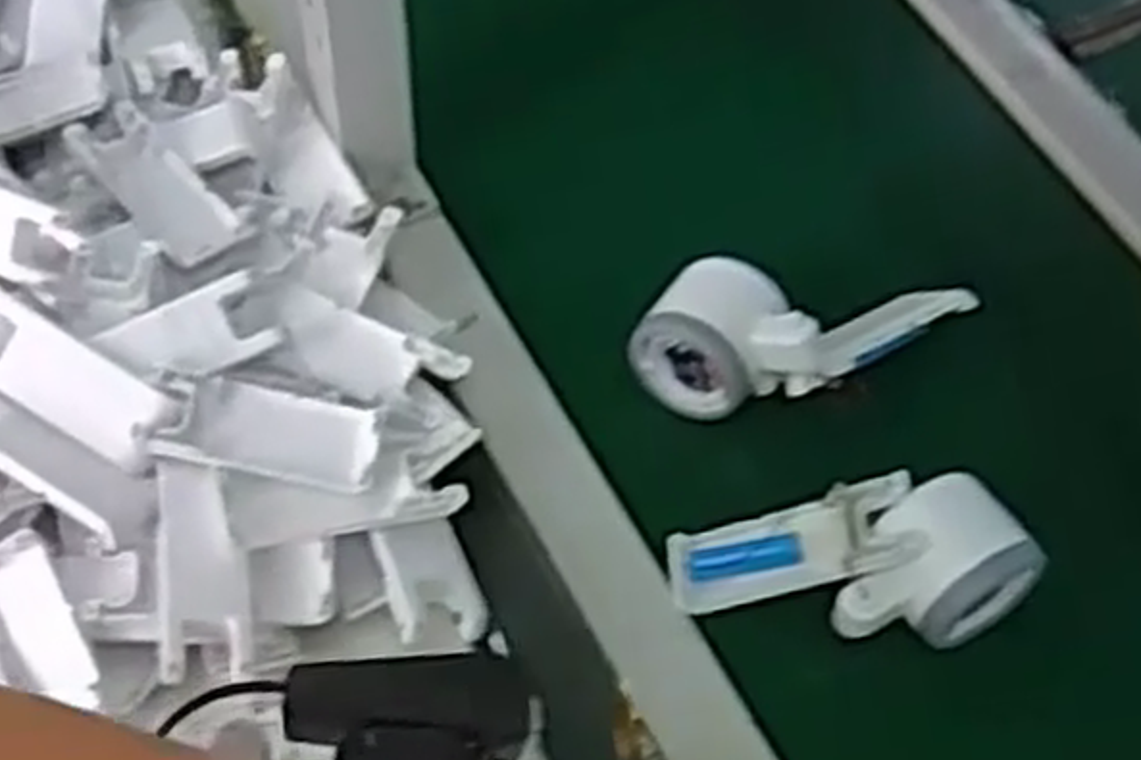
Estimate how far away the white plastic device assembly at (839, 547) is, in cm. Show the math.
Edges: (668, 572), (1045, 557)
Physical span ≈ 16.2 cm
Span in the image = sqrt((1045 - 668)^2 + (572 - 557)^2) = 377 px
Focal length ≈ 1480 px
Depth = focal length * physical span / span in the image = 1480 * 16.2 / 377 = 63.6 cm
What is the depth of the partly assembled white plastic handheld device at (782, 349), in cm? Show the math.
Edges: (642, 314), (972, 312)
Physical span ≈ 15.3 cm
Span in the image = sqrt((972 - 642)^2 + (314 - 312)^2) = 330 px
Depth = focal length * physical span / span in the image = 1480 * 15.3 / 330 = 68.6 cm
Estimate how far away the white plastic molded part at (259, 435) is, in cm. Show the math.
Edges: (179, 409), (379, 459)
Physical span ≈ 9.1 cm
Span in the image = sqrt((379 - 179)^2 + (459 - 409)^2) = 206 px
Depth = focal length * physical span / span in the image = 1480 * 9.1 / 206 = 65.4 cm
